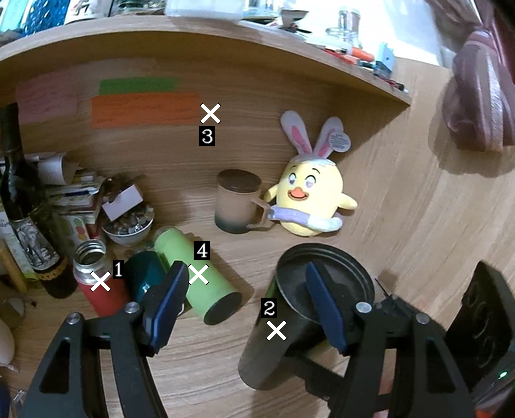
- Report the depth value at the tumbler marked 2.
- 4 inches
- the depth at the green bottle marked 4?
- 11 inches
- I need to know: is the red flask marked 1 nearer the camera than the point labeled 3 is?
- yes
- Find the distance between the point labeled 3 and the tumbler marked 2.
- 15 inches
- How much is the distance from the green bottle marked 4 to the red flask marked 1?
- 5 inches
